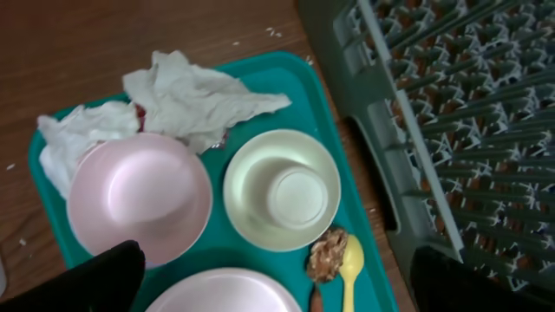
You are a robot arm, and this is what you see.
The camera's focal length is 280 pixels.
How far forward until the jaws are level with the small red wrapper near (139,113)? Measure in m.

Close to 0.162 m.

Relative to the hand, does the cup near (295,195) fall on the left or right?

Right, I think.

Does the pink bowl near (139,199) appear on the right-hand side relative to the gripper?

no

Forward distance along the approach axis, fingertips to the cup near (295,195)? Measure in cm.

12.9 cm more.

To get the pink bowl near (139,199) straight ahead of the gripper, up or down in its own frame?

Shift down.

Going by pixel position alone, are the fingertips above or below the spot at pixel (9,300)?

In the camera image, the fingertips are above the spot at pixel (9,300).

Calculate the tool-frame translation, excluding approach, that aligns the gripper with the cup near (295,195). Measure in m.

You'd move 0.015 m to the right and 0.062 m down.

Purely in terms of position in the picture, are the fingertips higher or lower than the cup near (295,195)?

In the picture, the fingertips appear lower than the cup near (295,195).

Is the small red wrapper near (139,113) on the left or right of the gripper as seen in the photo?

Left!

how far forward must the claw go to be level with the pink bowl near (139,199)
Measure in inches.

Roughly 6.6 in.

